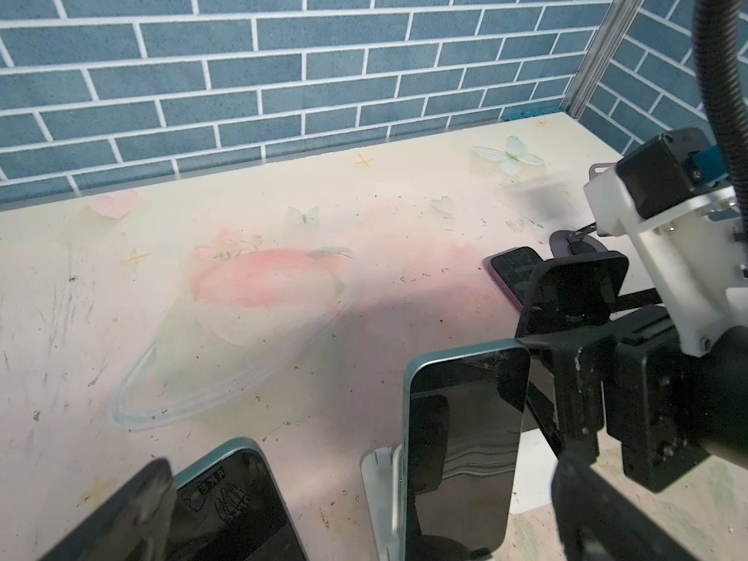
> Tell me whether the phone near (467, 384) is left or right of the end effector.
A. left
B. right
B.
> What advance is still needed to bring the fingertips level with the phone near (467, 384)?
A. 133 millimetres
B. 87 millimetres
B.
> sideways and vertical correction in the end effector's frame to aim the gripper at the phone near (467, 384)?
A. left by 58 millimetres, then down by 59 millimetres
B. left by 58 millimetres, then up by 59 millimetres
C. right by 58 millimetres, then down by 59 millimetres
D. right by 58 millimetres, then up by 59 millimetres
C.
